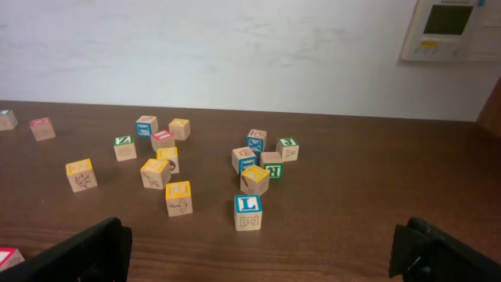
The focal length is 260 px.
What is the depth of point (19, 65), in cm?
59.4
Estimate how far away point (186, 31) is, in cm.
55.8
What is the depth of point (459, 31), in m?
0.53
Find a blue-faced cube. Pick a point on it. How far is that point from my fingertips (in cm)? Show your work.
Where the fingertips would meet: at (247, 233), depth ≈ 9.5 cm
Blue-faced cube: at (244, 159), depth ≈ 40.0 cm
Ahead = object depth − fingertip depth = 40.0 − 9.5 = 30.5 cm
Right of the fingertips ≈ -0.5 cm
Down from the fingertips ≈ -0.5 cm
Distance = √(ahead² + right² + down²) = √(30.5² + (-0.5)² + (-0.5)²) = 30.5 cm
